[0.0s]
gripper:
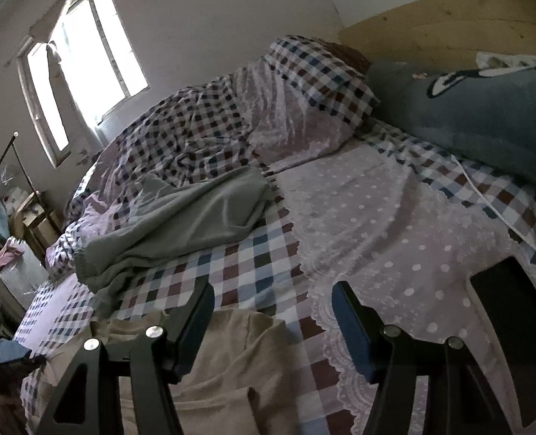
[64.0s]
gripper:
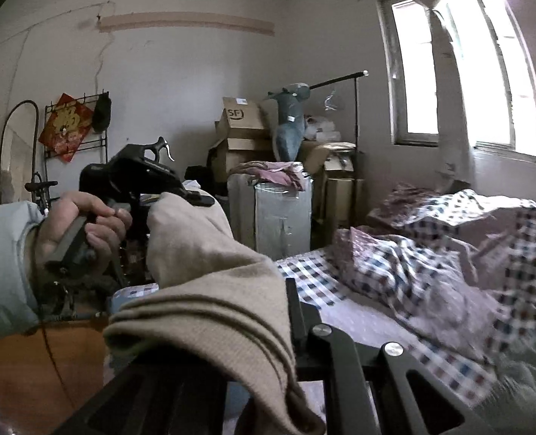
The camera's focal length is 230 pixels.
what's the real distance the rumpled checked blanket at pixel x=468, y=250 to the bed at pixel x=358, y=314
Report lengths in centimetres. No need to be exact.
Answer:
Approximately 40 centimetres
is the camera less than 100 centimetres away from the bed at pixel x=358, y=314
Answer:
Yes
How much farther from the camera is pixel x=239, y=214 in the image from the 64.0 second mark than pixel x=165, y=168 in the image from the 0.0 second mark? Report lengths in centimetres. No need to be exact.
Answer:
57 centimetres
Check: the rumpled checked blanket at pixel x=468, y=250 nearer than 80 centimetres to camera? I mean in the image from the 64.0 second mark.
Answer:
Yes
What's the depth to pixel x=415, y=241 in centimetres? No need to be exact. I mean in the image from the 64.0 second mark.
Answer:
Approximately 70 centimetres
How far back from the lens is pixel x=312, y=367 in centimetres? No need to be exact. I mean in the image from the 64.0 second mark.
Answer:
Approximately 6 centimetres
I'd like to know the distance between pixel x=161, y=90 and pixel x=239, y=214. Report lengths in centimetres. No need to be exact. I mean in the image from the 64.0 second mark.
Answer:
Approximately 122 centimetres
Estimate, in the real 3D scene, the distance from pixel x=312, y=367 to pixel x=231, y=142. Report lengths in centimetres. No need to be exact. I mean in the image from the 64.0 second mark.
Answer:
Approximately 149 centimetres
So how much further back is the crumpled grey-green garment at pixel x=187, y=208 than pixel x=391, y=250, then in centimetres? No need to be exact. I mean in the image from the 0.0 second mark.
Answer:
Approximately 20 centimetres
